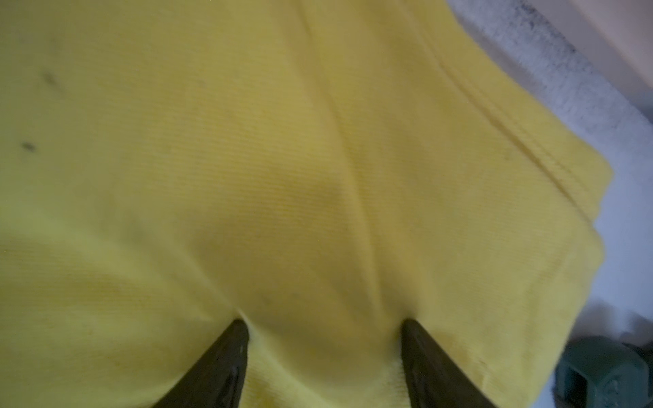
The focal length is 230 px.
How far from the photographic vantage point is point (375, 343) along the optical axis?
0.10 metres

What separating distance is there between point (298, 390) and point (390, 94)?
12.1 cm

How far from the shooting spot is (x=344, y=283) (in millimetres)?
93

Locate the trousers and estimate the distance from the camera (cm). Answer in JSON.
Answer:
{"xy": [282, 169], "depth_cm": 8.4}

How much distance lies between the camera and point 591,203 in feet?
0.32

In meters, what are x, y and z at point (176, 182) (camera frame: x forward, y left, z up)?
(0.079, 0.052, 0.007)

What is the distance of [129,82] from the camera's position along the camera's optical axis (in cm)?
7.3

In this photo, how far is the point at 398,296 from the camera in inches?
3.80

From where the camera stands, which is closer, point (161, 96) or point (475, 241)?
point (161, 96)

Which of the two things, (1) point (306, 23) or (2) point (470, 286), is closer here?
(1) point (306, 23)

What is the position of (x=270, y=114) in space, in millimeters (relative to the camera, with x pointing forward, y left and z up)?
(79, 19, 29)

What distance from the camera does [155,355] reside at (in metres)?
0.09

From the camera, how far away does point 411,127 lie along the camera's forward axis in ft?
0.29

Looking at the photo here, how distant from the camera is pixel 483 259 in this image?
3.94 inches

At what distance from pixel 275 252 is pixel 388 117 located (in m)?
0.07

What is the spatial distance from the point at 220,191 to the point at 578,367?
20.9 centimetres
